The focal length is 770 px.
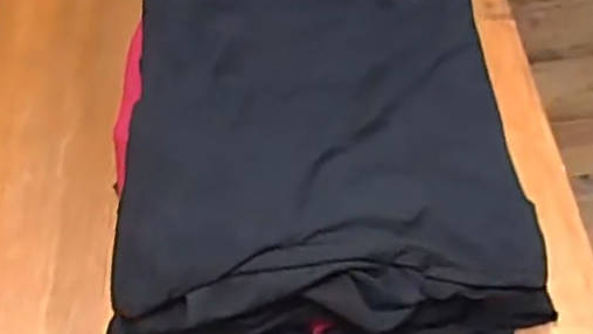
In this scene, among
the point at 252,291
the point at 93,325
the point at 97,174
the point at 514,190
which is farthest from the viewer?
the point at 97,174

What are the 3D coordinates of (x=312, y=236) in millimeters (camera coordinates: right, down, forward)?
(13, 55, 610)

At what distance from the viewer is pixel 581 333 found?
0.718m

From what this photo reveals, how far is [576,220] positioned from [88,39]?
615 mm

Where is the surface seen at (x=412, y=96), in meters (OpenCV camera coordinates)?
(0.115, -0.070, 0.753)

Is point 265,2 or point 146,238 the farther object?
point 265,2

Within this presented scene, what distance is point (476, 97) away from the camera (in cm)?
74.3

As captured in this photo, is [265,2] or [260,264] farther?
[265,2]

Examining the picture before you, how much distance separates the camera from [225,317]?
613mm

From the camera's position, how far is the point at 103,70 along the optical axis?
93.4 centimetres

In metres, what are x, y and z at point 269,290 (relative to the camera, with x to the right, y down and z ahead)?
(-0.021, 0.096, 0.603)

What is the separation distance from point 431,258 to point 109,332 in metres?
0.307

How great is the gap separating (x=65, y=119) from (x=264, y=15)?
286 millimetres

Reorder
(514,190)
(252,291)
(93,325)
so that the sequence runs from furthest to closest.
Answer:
(93,325) → (514,190) → (252,291)

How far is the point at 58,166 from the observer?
0.858 m

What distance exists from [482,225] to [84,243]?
1.299 ft

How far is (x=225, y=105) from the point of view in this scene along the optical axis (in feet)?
2.405

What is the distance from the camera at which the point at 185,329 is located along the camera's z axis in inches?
24.74

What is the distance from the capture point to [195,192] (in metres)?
0.666

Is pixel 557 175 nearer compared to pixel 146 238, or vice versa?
pixel 146 238

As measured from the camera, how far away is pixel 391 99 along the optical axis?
0.755m

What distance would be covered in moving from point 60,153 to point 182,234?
11.95 inches

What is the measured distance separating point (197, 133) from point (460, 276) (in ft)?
0.886
